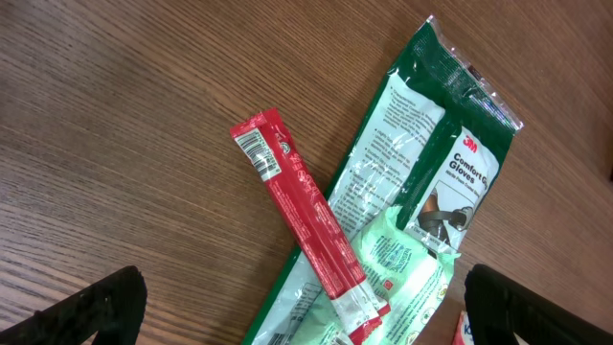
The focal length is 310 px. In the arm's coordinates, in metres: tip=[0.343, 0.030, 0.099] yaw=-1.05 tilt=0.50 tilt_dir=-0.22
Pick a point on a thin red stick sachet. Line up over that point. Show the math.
Thin red stick sachet: at (261, 134)
Where the gripper would land: (245, 209)
Error right in the image ≈ 0.008 m
Error up in the image ≈ 0.048 m
Image right, in the arm's axes = (cos(yaw), sin(yaw)) = (cos(-1.05), sin(-1.05)) = (0.498, -0.867)
Image up, in the arm's axes = (-sin(yaw), cos(yaw)) = (0.867, 0.498)
Move = error right × image right + error up × image up = 0.008 × (0.498, -0.867) + 0.048 × (0.867, 0.498) = (0.046, 0.017) m
Goal = tip + move = (0.343, 0.030) + (0.046, 0.017) = (0.389, 0.047) m
Length of the move = √(0.046² + 0.017²) = 0.049 m
Lined up already (within 0.02 m)? 0.049 ≥ 0.02, so no
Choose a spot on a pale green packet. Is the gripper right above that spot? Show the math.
Pale green packet: at (409, 276)
Where the gripper would land: (245, 209)
Error right in the image ≈ 0.100 m
Error up in the image ≈ -0.043 m
Image right, in the arm's axes = (cos(yaw), sin(yaw)) = (cos(-1.05), sin(-1.05)) = (0.498, -0.867)
Image up, in the arm's axes = (-sin(yaw), cos(yaw)) = (0.867, 0.498)
Move = error right × image right + error up × image up = 0.100 × (0.498, -0.867) + (-0.043) × (0.867, 0.498) = (0.013, -0.108) m
Goal = tip + move = (0.343, 0.030) + (0.013, -0.108) = (0.356, -0.078) m
Length of the move = √(0.013² + (-0.108)²) = 0.109 m
Lined up (within 0.02 m)? 0.109 ≥ 0.02, so no
